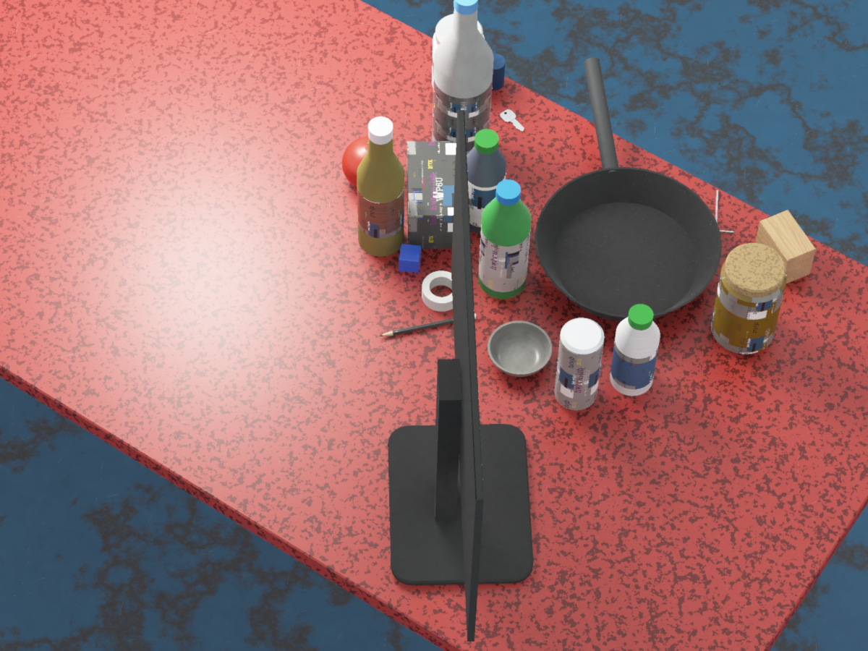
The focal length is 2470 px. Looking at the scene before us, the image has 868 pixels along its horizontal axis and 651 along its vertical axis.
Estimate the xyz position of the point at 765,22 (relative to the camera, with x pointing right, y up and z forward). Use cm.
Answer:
(60.5, 55.2, 450.4)

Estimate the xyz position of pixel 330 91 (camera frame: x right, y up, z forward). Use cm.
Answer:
(-14.0, 31.8, 335.6)

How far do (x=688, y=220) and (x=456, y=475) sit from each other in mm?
553

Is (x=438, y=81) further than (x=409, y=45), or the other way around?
(x=409, y=45)

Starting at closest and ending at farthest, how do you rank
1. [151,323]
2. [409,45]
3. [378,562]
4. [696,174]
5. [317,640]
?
1. [378,562]
2. [151,323]
3. [409,45]
4. [317,640]
5. [696,174]

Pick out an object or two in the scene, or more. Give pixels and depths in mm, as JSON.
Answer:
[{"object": "can", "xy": [579, 364], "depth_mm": 2983}, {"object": "jar", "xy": [749, 298], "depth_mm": 3024}]

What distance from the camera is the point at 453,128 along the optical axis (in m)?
3.21

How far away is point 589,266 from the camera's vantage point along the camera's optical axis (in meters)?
3.19

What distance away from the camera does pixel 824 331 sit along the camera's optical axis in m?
3.15

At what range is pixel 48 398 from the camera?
3.08 metres

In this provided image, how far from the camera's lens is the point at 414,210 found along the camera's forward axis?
3153mm

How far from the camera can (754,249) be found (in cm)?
304.5

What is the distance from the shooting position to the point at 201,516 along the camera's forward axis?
390.2cm

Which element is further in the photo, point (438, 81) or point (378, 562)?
point (438, 81)

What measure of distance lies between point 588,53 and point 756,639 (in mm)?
1781

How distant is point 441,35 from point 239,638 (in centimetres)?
105.2

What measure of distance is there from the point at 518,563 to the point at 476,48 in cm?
65.7

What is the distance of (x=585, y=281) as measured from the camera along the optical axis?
318.0 cm
